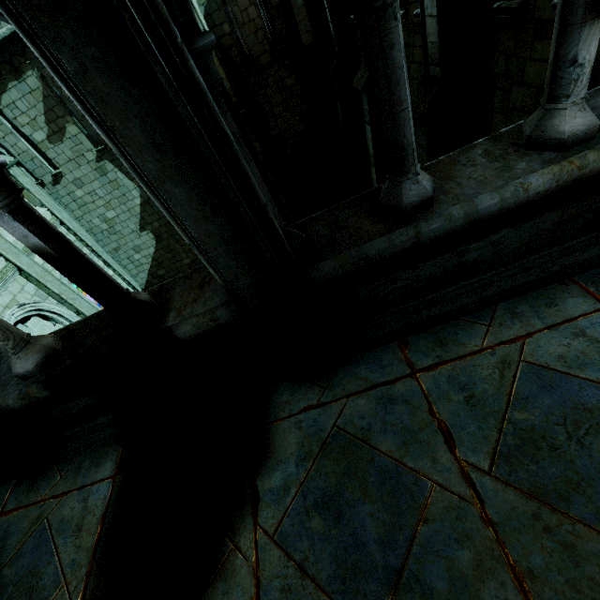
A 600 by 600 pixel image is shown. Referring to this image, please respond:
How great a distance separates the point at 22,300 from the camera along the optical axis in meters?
9.83

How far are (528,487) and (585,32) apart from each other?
235 centimetres

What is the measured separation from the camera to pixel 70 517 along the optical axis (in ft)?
8.45

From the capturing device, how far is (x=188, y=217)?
4.95 feet

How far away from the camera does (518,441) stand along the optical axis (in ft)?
5.77

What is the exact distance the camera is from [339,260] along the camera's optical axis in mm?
1953

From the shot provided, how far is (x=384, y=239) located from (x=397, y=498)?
1.58m

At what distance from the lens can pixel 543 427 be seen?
69.2 inches

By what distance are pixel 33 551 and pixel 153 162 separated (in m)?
3.33

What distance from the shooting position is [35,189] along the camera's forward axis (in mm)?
11469

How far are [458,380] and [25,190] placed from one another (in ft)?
50.4

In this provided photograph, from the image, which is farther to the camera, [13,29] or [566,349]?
[13,29]

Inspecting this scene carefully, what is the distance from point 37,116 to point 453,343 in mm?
14591

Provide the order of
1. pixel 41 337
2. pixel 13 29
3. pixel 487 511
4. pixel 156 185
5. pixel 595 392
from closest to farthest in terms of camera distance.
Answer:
1. pixel 156 185
2. pixel 487 511
3. pixel 595 392
4. pixel 41 337
5. pixel 13 29

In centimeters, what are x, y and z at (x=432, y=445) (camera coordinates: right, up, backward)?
(84, -93, -191)

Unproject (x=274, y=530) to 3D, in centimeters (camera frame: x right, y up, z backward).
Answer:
(-17, -148, -193)

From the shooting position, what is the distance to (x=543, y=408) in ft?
5.96

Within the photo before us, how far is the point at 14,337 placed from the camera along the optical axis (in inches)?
91.8

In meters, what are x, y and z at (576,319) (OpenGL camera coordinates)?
(1.91, -0.13, -2.08)

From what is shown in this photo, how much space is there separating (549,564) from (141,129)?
268cm

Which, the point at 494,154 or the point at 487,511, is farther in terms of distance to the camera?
the point at 494,154

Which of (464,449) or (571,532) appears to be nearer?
(571,532)

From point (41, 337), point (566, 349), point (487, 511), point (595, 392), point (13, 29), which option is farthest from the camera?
point (13, 29)
